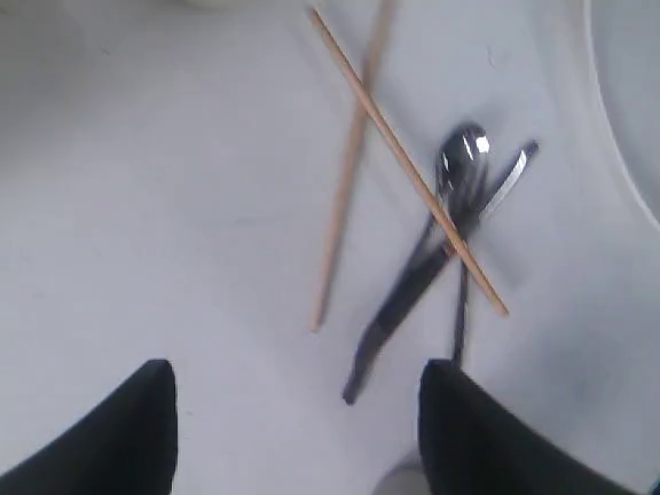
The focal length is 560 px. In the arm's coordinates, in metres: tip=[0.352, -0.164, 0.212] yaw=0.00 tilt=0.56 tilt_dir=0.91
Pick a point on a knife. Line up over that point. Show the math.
Knife: at (397, 308)
Spot straight below the gripper: (161, 334)
Gap right in the image ≈ 0.144 m
Gap up in the image ≈ 0.012 m
Image right, in the arm's axes = (cos(yaw), sin(yaw)) = (cos(0.00), sin(0.00)) = (1.000, 0.000)
Image up, in the arm's axes = (-sin(yaw), cos(yaw)) = (0.000, 1.000)
Move = gap right × image right + gap up × image up = 0.144 × (1.000, 0.000) + 0.012 × (0.000, 1.000) = (0.144, 0.012) m
Goal = tip + move = (0.352, -0.164) + (0.144, 0.012) = (0.496, -0.152) m
Length of the move = √(0.144² + 0.012²) = 0.144 m
Lined up before the move (within 0.02 m)? 0.144 ≥ 0.02, so no
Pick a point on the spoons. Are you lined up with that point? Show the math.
Spoons: at (460, 151)
Spot straight below the gripper: (161, 334)
Gap right in the image ≈ 0.191 m
Gap up in the image ≈ 0.115 m
Image right, in the arm's axes = (cos(yaw), sin(yaw)) = (cos(0.00), sin(0.00)) = (1.000, 0.000)
Image up, in the arm's axes = (-sin(yaw), cos(yaw)) = (0.000, 1.000)
Move = gap right × image right + gap up × image up = 0.191 × (1.000, 0.000) + 0.115 × (0.000, 1.000) = (0.191, 0.115) m
Goal = tip + move = (0.352, -0.164) + (0.191, 0.115) = (0.543, -0.049) m
Length of the move = √(0.191² + 0.115²) = 0.223 m
Lined up (within 0.02 m)? 0.223 ≥ 0.02, so no
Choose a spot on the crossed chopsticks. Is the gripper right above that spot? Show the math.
Crossed chopsticks: at (409, 173)
Spot straight below the gripper: (161, 334)
Gap right in the image ≈ 0.155 m
Gap up in the image ≈ 0.099 m
Image right, in the arm's axes = (cos(yaw), sin(yaw)) = (cos(0.00), sin(0.00)) = (1.000, 0.000)
Image up, in the arm's axes = (-sin(yaw), cos(yaw)) = (0.000, 1.000)
Move = gap right × image right + gap up × image up = 0.155 × (1.000, 0.000) + 0.099 × (0.000, 1.000) = (0.155, 0.099) m
Goal = tip + move = (0.352, -0.164) + (0.155, 0.099) = (0.507, -0.065) m
Length of the move = √(0.155² + 0.099²) = 0.184 m
Lined up (within 0.02 m)? 0.184 ≥ 0.02, so no
